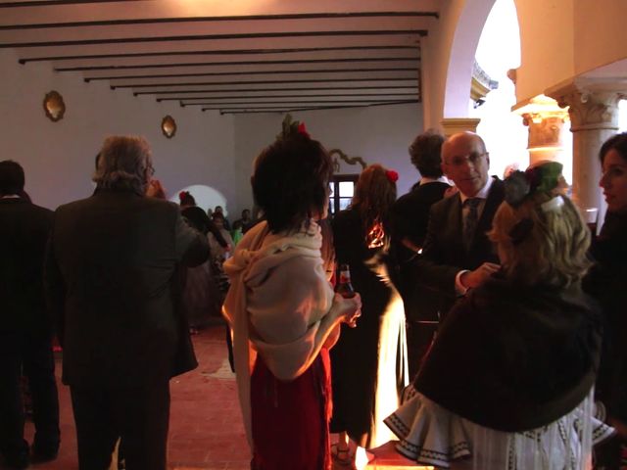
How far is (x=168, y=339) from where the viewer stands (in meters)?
2.24

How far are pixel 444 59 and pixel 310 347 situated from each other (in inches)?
184

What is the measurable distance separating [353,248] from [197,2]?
13.9ft

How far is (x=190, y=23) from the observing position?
259 inches

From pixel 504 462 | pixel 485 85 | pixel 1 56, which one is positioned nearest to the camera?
pixel 504 462

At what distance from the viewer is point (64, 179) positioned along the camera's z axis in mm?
8625

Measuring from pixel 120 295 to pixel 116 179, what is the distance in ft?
1.37

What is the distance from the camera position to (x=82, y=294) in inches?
84.4

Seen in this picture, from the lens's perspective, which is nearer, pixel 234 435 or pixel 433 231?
pixel 433 231

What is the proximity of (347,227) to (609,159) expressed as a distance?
123cm

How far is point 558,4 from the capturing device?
9.62 ft

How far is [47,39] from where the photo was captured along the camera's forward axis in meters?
6.92

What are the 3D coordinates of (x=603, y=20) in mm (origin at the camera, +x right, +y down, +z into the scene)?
(1190, -881, 2451)

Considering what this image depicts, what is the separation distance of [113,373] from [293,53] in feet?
20.9

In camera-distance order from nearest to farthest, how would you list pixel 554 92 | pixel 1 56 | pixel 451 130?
pixel 554 92 → pixel 451 130 → pixel 1 56

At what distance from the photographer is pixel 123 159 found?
7.17 feet

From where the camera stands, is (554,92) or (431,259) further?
(554,92)

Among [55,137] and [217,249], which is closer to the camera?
[217,249]

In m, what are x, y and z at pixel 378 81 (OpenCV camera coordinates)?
(1.13, -2.65, 10.34)

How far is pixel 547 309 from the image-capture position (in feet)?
4.47

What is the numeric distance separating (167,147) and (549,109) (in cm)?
901

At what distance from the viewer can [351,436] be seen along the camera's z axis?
2.90 meters

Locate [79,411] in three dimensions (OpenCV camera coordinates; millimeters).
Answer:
(-873, 661, 2236)
